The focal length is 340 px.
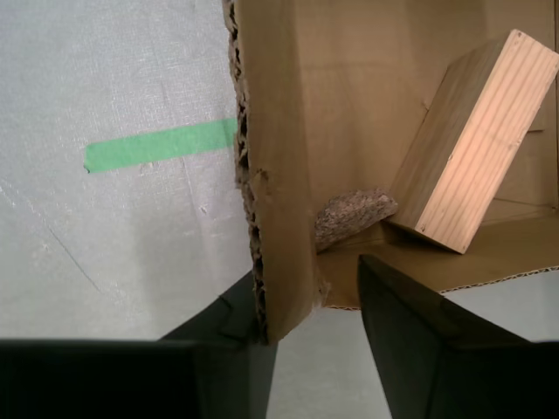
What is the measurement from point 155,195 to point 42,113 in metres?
0.086

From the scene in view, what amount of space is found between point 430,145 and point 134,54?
0.200 metres

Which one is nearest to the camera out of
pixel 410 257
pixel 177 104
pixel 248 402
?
pixel 248 402

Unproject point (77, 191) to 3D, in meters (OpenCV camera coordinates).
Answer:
(-0.136, -0.013, 0.221)

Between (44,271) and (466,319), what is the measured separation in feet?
0.811

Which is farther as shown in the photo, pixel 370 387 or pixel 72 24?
pixel 370 387

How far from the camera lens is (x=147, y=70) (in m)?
0.224

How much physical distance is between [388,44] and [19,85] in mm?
243

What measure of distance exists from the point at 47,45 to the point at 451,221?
267 millimetres

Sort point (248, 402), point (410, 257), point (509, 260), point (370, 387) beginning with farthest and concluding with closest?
point (370, 387) > point (410, 257) > point (509, 260) > point (248, 402)

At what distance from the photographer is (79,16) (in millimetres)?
215

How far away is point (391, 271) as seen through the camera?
0.298ft

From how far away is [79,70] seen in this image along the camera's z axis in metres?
0.217

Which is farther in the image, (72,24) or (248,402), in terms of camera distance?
(72,24)

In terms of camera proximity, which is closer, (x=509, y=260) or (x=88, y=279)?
(x=509, y=260)

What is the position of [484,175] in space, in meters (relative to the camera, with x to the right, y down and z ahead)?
(0.112, -0.021, 0.195)

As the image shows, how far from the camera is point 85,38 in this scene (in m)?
0.216

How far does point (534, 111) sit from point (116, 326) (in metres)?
0.290

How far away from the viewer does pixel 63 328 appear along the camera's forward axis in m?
0.224

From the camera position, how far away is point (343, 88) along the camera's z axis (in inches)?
9.42

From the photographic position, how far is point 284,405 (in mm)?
254

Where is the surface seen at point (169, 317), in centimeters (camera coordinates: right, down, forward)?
(-8.1, 7.3, 23.6)

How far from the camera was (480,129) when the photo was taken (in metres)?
0.192
